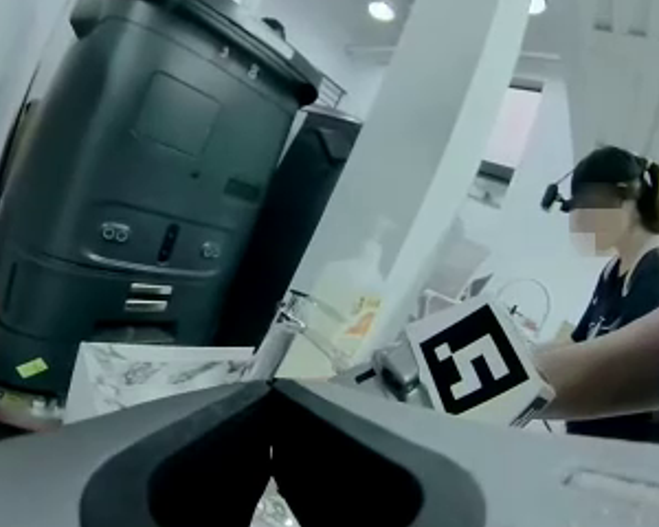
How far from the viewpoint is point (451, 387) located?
0.197 metres

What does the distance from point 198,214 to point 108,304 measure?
0.876 ft

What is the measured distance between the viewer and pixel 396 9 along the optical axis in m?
4.420

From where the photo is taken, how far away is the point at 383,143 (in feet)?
2.470

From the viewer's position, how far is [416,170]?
695 millimetres

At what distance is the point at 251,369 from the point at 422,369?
0.287 metres

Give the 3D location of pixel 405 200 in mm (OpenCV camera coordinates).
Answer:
(164, -131, 704)

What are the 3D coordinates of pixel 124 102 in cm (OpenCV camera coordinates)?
(-34.5, -26.9, 44.9)

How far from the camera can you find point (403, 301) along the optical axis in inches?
32.22

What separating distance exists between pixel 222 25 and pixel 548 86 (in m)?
5.892

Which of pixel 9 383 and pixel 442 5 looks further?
pixel 442 5

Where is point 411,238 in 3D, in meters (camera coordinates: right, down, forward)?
(0.175, -0.051, 0.707)

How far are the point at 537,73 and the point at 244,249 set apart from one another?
5.816 m

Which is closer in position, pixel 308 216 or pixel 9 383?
pixel 9 383

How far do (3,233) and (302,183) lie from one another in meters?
0.831

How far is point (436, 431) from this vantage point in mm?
76

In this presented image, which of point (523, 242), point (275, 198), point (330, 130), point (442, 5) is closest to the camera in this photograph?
point (442, 5)

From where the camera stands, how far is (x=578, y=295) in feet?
13.710

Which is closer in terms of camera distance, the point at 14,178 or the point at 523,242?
the point at 14,178

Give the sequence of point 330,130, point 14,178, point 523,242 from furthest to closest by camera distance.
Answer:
point 523,242
point 330,130
point 14,178

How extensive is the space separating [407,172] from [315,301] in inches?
15.56

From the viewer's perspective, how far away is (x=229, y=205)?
70.9 cm

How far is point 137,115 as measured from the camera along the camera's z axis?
473mm
